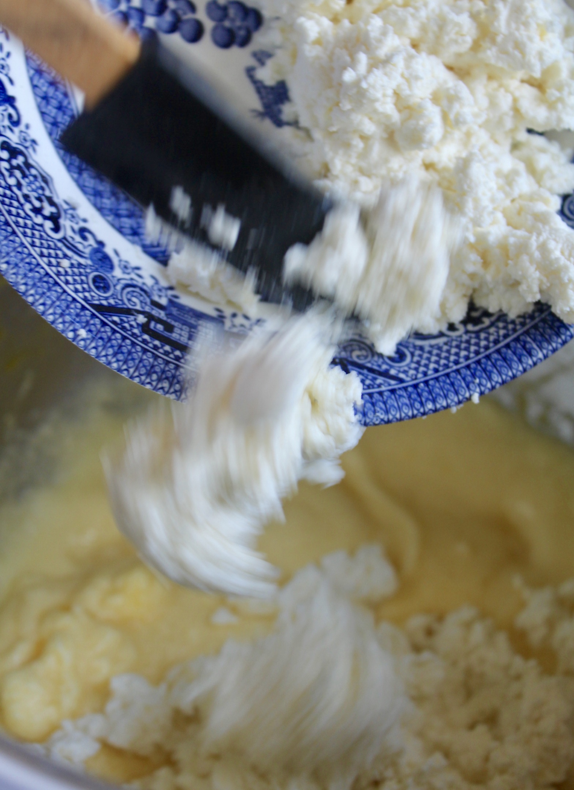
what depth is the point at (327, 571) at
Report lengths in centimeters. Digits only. 36.3
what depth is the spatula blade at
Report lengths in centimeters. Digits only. 27.1
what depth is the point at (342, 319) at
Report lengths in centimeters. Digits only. 29.1
